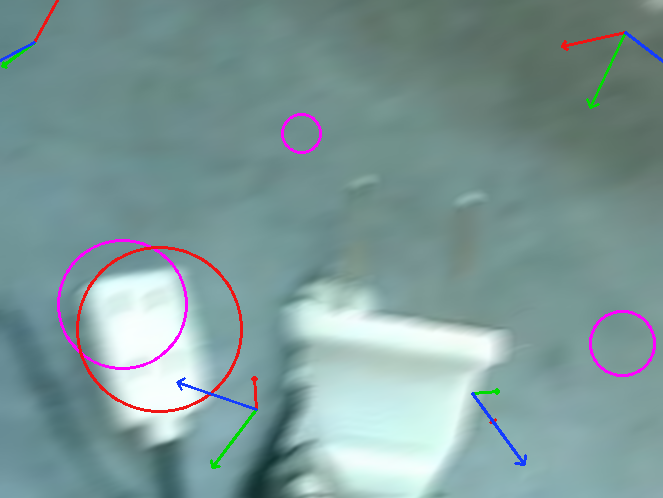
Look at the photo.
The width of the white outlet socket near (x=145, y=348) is 3 cm.
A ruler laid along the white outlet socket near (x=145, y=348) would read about 6 cm.
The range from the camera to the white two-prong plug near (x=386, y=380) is 11 cm.
